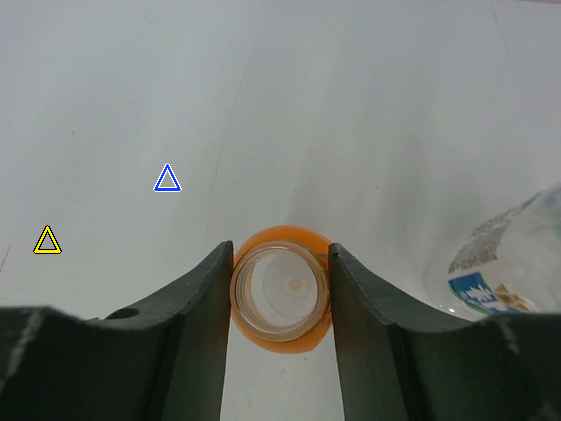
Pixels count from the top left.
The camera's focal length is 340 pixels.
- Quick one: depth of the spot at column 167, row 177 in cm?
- Approximately 34.4 cm.
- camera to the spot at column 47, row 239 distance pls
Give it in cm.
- Looks like 33.9 cm.
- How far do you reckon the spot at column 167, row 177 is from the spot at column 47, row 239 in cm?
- About 13.4 cm.
